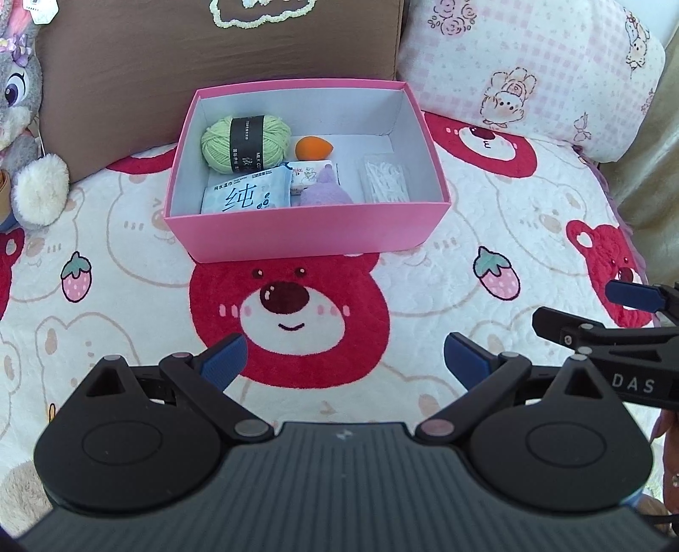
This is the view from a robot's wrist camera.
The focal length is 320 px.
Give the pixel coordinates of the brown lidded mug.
no brown lidded mug in this image
Where in the image do you see an orange sponge, and how far from the camera (in centimetres)?
(x=313, y=149), 40.9cm
Find the pink box and give the pixel.
(x=306, y=232)
Locate a green yarn ball with one point.
(x=244, y=142)
Tell me if pixel (x=601, y=260) is beyond 17cm from the camera. Yes or no?
yes
The small printed packet seen at (x=308, y=172) is how far from the camera in centimetres? Leave out the unit.
40.3
Give the depth of pixel (x=84, y=150) relative to the camera. Report lengths in centimetres. Leave out the unit.
35.5
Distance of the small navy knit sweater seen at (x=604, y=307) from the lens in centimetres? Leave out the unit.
no small navy knit sweater visible
